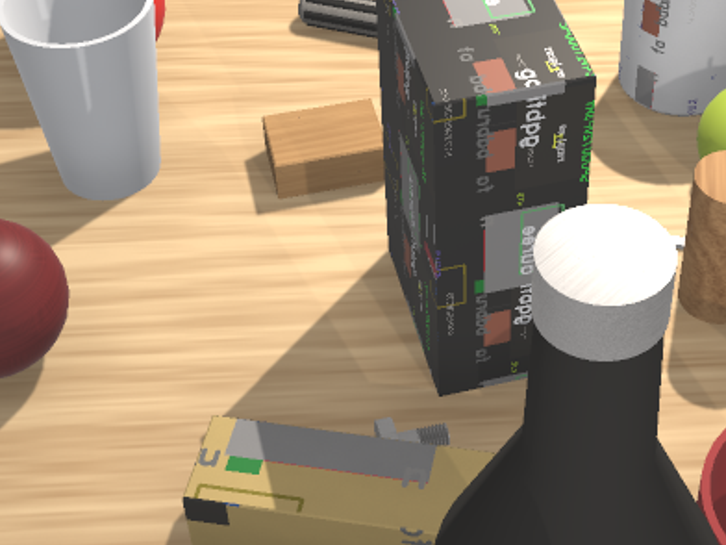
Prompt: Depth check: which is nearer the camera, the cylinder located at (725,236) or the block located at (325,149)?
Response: The cylinder.

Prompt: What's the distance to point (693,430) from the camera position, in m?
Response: Around 0.660m.

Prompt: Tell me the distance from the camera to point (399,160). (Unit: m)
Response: Around 0.661m.

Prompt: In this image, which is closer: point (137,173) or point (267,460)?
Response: Point (267,460).

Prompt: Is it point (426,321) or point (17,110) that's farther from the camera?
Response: Point (17,110).

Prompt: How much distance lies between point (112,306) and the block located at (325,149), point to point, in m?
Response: Around 0.130m.

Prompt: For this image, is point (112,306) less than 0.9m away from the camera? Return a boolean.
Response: True

